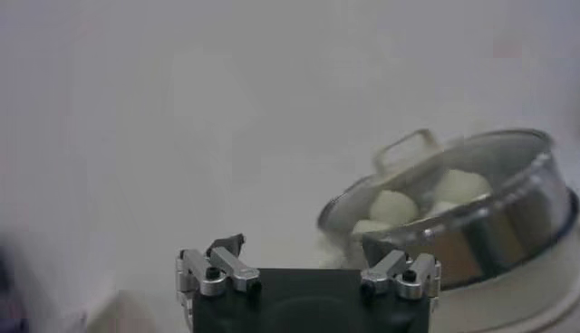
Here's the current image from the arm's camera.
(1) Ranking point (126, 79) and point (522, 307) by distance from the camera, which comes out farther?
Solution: Point (126, 79).
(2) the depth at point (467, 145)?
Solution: 46.5 cm.
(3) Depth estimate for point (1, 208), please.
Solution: 69.2 cm.
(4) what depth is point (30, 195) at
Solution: 69.6 cm.
